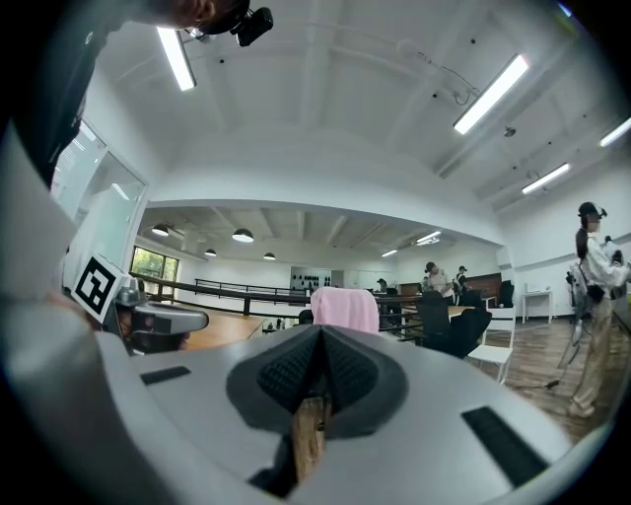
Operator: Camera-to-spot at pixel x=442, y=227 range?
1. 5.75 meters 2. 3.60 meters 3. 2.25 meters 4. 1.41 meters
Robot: 3
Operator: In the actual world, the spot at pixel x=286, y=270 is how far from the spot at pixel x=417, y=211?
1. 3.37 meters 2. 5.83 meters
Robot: 2
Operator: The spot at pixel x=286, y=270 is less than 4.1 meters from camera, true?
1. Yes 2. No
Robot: 2
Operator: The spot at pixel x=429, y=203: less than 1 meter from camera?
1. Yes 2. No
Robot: 2
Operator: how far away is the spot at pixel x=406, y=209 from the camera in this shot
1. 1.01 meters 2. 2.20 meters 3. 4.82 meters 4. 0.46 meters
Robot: 2
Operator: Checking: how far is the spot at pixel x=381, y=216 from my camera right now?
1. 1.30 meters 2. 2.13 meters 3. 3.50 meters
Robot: 2
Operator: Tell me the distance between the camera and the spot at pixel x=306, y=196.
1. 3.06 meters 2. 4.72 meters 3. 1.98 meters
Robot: 3
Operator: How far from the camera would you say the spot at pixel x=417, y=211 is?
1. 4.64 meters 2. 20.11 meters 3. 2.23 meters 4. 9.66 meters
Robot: 3
